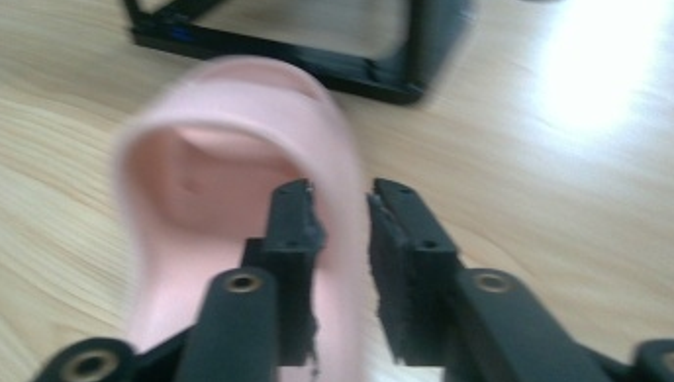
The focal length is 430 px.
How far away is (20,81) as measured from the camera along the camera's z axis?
332 millimetres

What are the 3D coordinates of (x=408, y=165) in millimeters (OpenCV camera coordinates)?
(39, -14, 242)

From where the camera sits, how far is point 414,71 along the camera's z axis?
0.268 m

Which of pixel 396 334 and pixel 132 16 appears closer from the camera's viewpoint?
pixel 396 334

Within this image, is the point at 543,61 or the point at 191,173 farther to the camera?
the point at 543,61

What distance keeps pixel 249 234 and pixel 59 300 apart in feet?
0.311

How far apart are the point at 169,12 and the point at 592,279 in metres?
0.376

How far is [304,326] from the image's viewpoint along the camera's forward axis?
0.255 ft

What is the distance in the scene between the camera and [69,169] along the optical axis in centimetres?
25.5

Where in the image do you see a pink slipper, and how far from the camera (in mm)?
[214,161], 224 mm

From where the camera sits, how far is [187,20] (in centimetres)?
37.3

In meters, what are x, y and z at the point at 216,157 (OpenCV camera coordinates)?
(-0.065, -0.018, 0.225)

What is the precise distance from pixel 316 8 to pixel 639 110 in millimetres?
261

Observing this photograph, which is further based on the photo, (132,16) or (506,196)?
(132,16)

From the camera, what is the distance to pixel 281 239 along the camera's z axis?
80 mm

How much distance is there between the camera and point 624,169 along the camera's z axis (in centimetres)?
23.4

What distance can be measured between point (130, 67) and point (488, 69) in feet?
0.907

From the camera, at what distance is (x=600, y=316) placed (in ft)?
0.593
